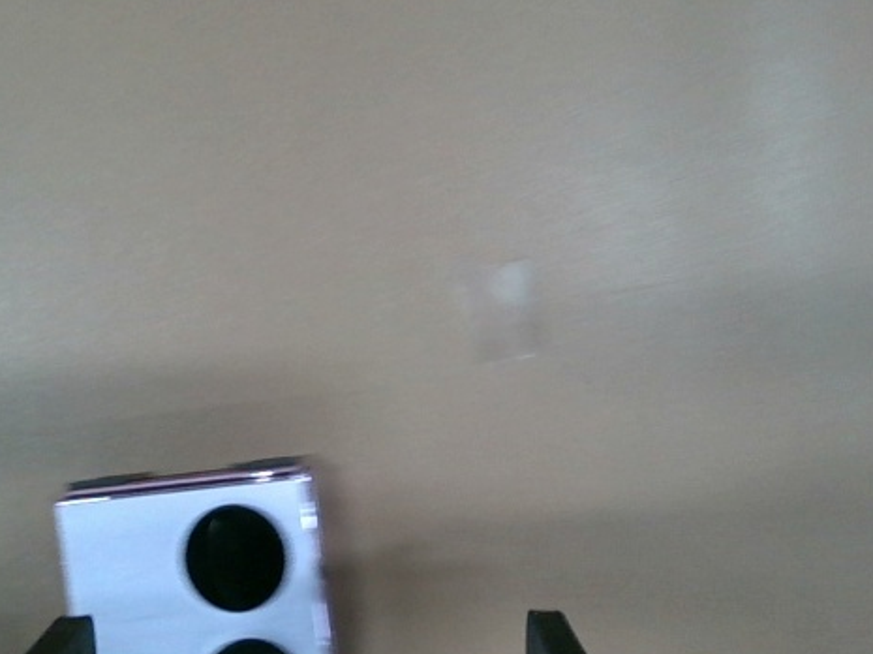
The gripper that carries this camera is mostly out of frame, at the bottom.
**Question:** you're the gripper. is the lilac phone at (196, 617) less than 1.5 in from your fingertips? Write 1 for yes and 0 for no.
**Answer:** 0

